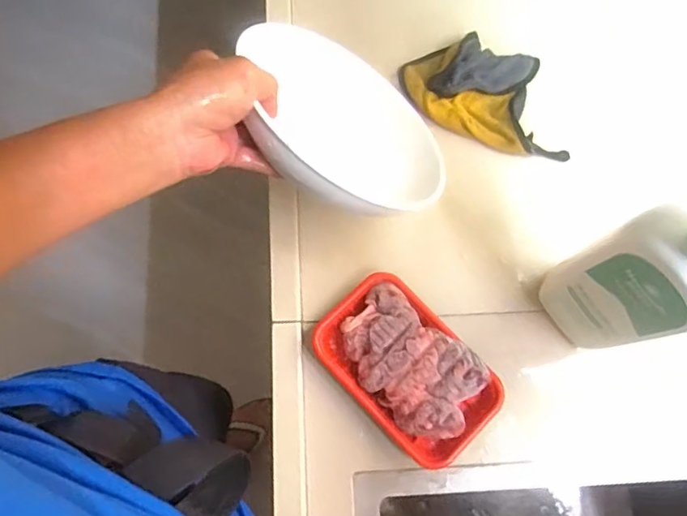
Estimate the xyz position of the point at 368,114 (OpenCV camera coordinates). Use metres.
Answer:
(0.024, -0.138, 0.536)

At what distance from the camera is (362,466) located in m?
0.528

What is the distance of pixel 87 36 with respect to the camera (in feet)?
5.777

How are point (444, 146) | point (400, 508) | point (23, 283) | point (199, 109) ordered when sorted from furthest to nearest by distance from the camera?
point (23, 283), point (400, 508), point (444, 146), point (199, 109)

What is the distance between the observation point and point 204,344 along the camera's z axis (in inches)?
55.86

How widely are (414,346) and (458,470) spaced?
130 mm

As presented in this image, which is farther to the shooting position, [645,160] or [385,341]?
[645,160]

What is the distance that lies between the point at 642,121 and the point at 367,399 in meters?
0.647

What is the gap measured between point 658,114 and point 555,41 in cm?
19.2

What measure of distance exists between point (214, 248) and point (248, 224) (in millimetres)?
108

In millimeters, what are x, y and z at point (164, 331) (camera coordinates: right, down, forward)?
(-459, 187, 1418)

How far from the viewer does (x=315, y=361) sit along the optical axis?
55.8 cm

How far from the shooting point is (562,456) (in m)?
0.536

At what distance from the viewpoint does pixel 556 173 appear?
24.00 inches

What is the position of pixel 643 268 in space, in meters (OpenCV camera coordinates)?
(0.215, 0.007, 0.397)

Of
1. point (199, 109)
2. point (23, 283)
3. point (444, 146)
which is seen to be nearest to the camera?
point (199, 109)

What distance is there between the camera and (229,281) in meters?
1.419

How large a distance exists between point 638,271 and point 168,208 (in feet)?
3.901

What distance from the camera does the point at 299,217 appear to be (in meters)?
0.572

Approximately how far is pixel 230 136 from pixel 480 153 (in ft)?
0.954

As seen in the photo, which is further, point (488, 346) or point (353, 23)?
point (353, 23)

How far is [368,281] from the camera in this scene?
0.550m

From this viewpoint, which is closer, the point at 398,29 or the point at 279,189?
the point at 279,189
